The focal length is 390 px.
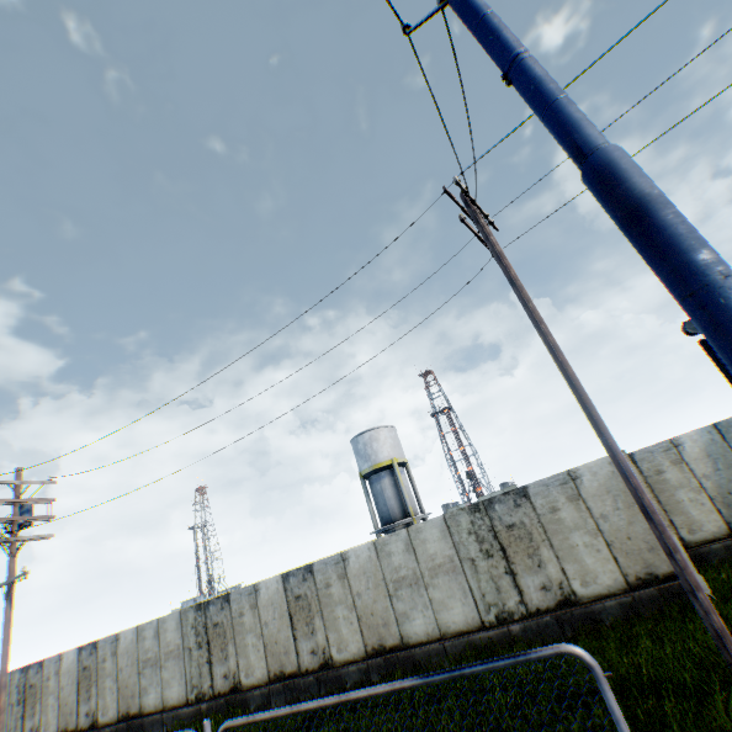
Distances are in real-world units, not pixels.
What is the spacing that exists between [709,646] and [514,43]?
9076 mm

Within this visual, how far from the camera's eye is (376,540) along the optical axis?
12285mm

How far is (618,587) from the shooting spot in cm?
932

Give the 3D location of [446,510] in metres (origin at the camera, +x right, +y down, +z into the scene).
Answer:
(14.97, 26.90, 72.70)

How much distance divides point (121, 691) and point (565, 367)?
1970 centimetres

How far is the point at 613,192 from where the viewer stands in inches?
104

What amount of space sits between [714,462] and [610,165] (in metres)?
13.2

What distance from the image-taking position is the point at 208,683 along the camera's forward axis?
13578 mm

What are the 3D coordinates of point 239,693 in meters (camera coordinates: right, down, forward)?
(-4.12, 10.72, 12.93)

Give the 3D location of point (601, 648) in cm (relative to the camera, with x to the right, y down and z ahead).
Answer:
(476, 571, 788)

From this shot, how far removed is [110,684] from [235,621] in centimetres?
677

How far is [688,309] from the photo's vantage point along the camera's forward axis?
92.3 inches

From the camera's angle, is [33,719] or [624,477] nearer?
[624,477]

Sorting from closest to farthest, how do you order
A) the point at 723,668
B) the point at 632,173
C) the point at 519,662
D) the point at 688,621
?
the point at 632,173, the point at 519,662, the point at 723,668, the point at 688,621

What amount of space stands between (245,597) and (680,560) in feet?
43.0

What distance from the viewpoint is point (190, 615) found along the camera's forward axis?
14697 mm

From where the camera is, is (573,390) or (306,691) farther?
(306,691)

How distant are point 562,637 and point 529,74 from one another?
1150 cm

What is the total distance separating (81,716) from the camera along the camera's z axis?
51.6ft

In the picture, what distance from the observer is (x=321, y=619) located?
12405mm

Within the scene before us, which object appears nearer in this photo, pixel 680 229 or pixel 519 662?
pixel 680 229

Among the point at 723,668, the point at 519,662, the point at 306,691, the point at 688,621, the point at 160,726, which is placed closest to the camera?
the point at 519,662

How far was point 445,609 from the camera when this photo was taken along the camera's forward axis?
1088 cm
